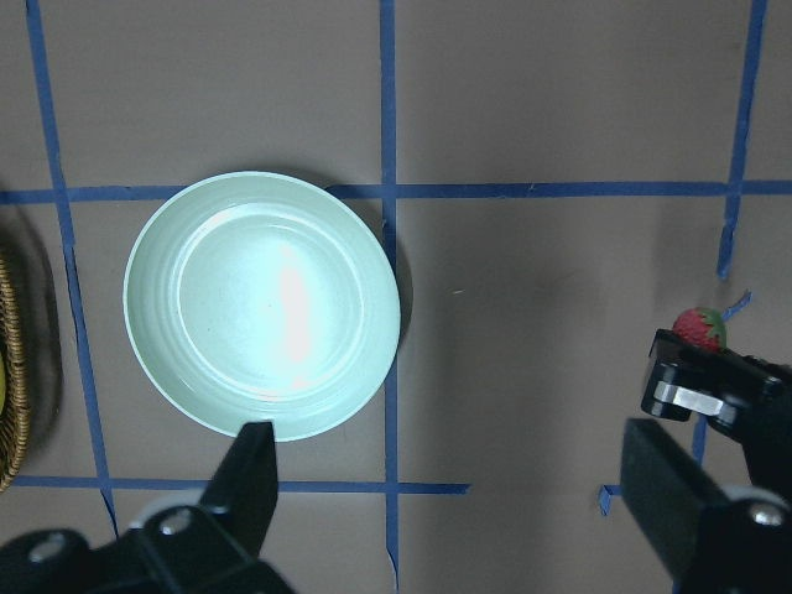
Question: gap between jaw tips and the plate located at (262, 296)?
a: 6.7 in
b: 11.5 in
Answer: b

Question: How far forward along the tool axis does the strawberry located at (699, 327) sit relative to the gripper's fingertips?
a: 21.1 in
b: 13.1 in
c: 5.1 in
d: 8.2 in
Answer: d

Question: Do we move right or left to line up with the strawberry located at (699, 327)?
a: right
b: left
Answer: a

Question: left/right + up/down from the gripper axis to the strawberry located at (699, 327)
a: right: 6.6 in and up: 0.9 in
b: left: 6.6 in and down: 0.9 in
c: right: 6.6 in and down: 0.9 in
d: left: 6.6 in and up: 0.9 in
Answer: c

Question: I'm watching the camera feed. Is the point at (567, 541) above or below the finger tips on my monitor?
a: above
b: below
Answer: b

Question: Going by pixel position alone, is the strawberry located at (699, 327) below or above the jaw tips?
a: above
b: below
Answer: a

